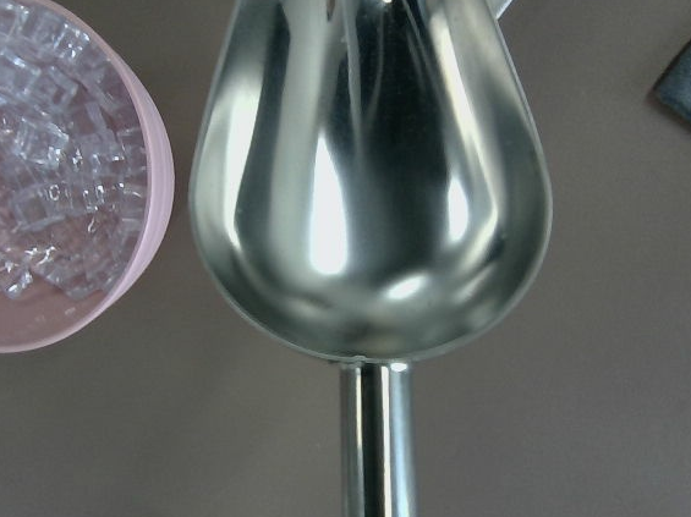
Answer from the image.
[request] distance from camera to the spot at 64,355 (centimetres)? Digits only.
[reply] 41.1
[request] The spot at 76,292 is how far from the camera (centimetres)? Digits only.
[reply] 35.6
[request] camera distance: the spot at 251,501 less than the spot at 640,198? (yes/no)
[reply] No.
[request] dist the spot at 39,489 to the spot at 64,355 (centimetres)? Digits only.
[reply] 11.0
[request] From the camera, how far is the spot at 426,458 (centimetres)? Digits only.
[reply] 38.2
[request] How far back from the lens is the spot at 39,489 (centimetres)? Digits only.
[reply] 42.6
